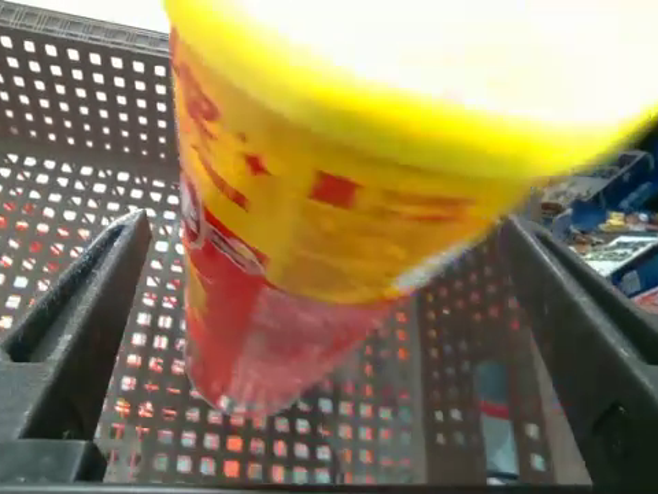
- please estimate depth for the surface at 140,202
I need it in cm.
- 25.4 cm
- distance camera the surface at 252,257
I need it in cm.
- 7.1 cm
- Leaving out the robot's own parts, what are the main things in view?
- A yellow and red container and a dark perforated basket
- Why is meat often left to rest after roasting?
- Resting helps the meat keep more of its juices when it is cut.
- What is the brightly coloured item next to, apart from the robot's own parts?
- The yellow and red container is next to the holed walls of a dark basket.
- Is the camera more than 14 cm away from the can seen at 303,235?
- no
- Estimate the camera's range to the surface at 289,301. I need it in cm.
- 8.0 cm
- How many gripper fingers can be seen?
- Two gripper fingers
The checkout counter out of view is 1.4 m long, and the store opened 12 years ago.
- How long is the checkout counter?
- The checkout counter is 1.4 m long.
